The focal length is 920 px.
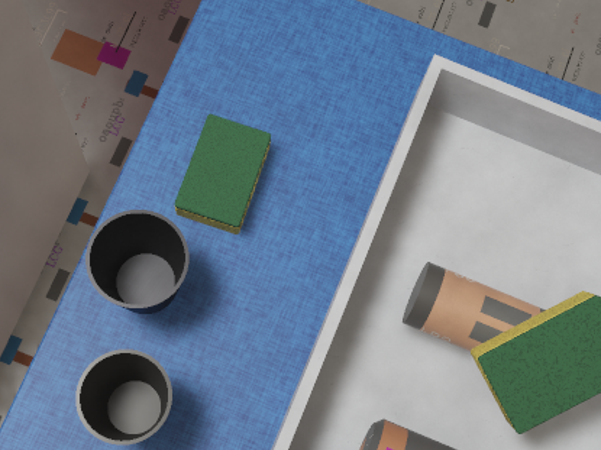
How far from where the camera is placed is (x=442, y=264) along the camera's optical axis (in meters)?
0.824

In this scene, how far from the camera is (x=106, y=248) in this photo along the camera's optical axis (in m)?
0.751

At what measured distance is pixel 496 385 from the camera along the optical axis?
2.337 feet

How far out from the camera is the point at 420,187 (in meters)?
0.843

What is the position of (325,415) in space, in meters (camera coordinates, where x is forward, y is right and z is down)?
(0.776, 0.021, 0.162)

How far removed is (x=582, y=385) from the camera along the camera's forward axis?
2.333 feet

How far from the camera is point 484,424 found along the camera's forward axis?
785mm

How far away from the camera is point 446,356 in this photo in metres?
0.800

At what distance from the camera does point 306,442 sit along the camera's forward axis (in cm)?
76.8

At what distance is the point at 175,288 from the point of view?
28.19 inches

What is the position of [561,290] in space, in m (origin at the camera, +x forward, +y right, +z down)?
(0.826, 0.233, 0.058)
